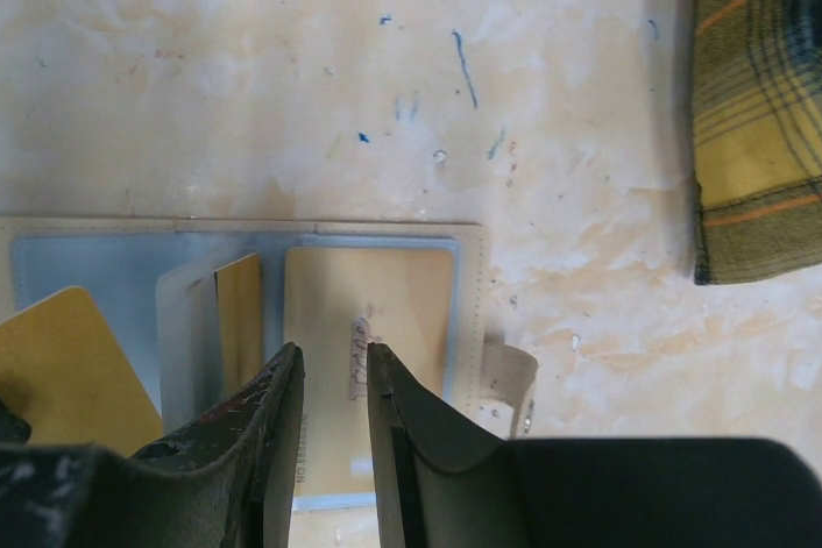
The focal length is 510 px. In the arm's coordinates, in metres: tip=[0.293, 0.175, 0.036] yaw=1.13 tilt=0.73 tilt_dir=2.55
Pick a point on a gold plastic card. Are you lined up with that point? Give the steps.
Gold plastic card: pixel (32, 350)
Spot straight below the gripper: (329, 333)
Gap right in the image ~ -0.060 m
Gap up in the image ~ 0.017 m (measured in the arm's xy plane; from this camera angle, the point appears below the landing spot)
Image right, in the arm's axes = (cos(yaw), sin(yaw)) = (cos(1.13), sin(1.13)) = (0.427, 0.904)
Image up, in the arm's axes = (-sin(yaw), cos(yaw)) = (-0.904, 0.427)
Move = gap right * image right + gap up * image up = -0.060 * (0.427, 0.904) + 0.017 * (-0.904, 0.427) = (-0.041, -0.047) m
Goal = tip + move = (0.293, 0.175) + (-0.041, -0.047) = (0.252, 0.128) m
Distance to move = sqrt((-0.041)**2 + (-0.047)**2) = 0.062 m
Lined up (within 0.02 m)? 0.062 >= 0.02, so no
